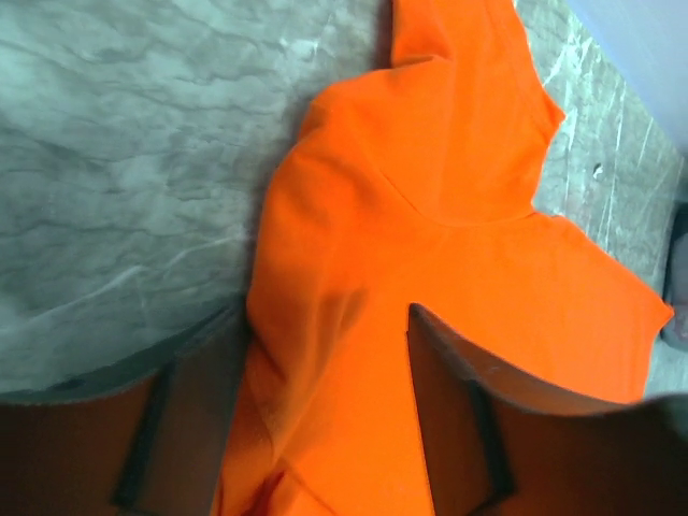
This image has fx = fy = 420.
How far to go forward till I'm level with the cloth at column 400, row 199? 0.040 m
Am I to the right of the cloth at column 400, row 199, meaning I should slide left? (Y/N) N
